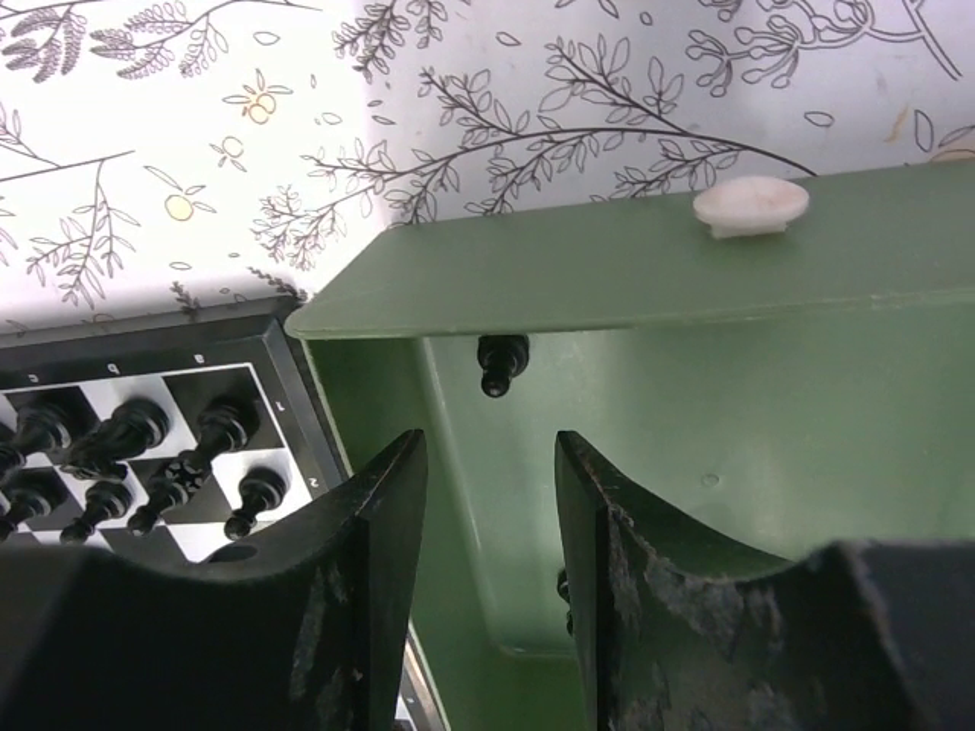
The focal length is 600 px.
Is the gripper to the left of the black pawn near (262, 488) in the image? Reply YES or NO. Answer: NO
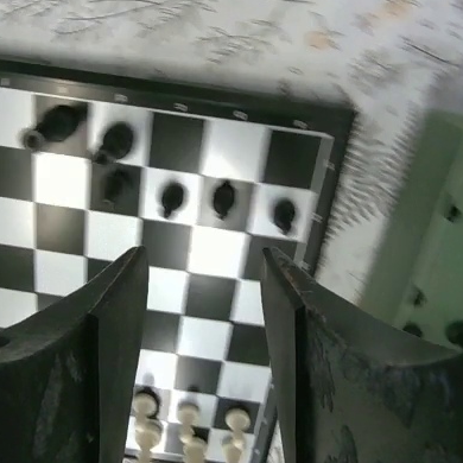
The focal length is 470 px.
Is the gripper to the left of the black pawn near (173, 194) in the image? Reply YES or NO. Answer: NO
